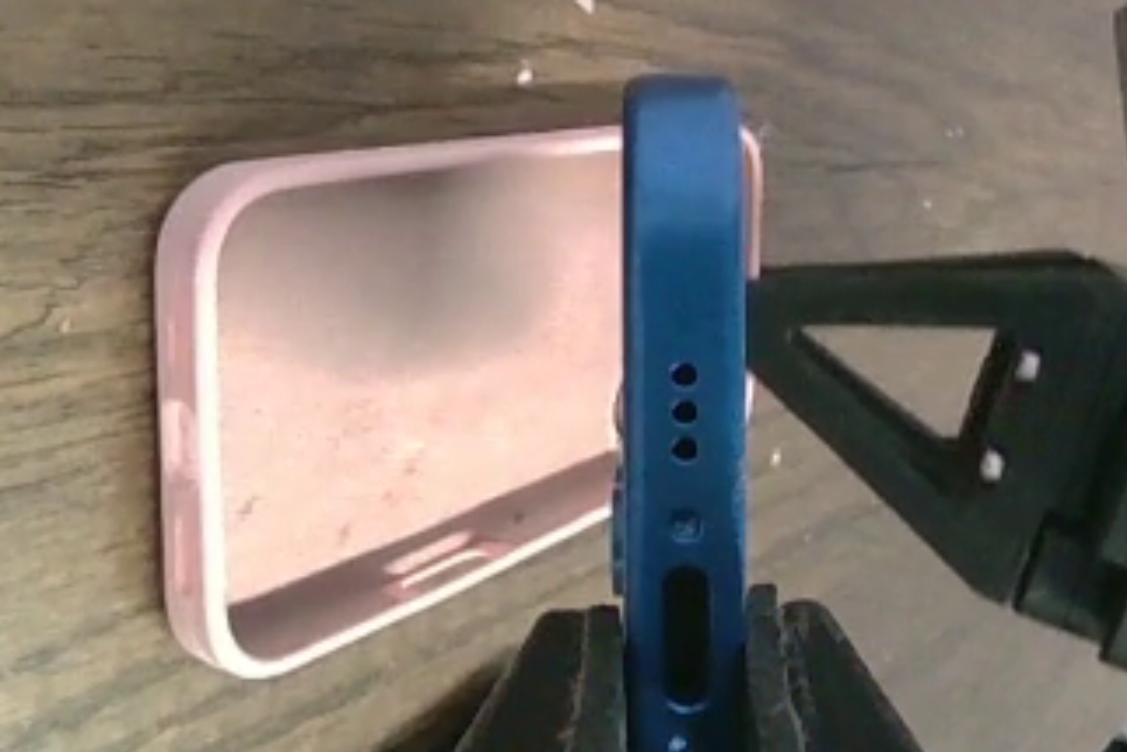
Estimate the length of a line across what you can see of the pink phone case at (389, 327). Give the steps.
True size: about 8.2 cm
Endpoints: (385, 150), (397, 622)
Size in pixels = sqrt((397 - 385)^2 + (622 - 150)^2) = 472 px
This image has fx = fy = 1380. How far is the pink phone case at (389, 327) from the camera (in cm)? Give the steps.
Distance = focal length * true size / size in pixels = 1380 * 8.2 / 472 = 24.0 cm
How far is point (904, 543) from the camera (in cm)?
43.6
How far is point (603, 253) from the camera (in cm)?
28.2
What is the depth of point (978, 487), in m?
0.269
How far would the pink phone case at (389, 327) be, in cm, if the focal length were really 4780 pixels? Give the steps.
Distance = focal length * true size / size in pixels = 4780 * 8.2 / 472 = 83.0 cm
